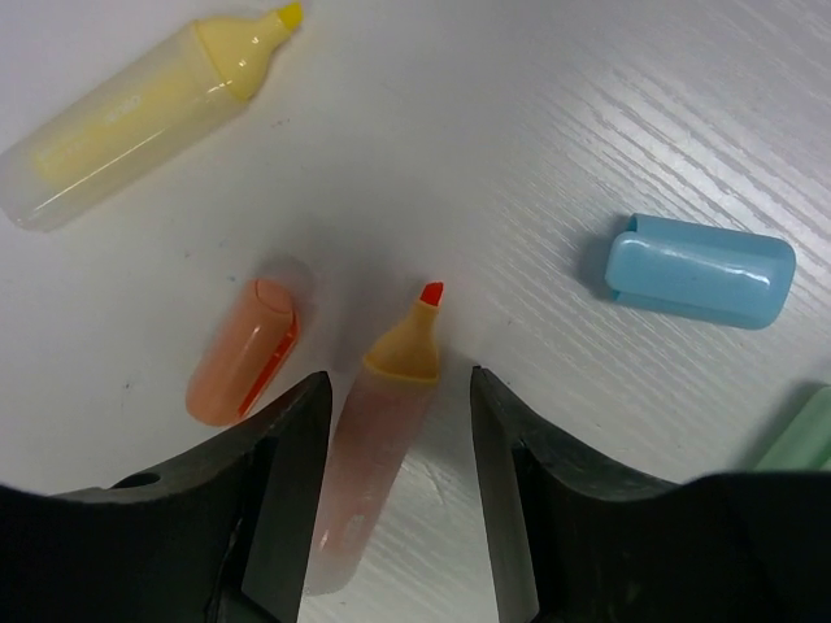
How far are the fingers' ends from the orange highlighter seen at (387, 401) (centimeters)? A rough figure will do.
1
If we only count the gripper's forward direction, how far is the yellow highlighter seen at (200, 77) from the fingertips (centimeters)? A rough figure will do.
5
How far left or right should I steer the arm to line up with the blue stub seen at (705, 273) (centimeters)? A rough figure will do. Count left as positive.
-7
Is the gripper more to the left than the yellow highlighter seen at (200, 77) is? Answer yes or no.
No
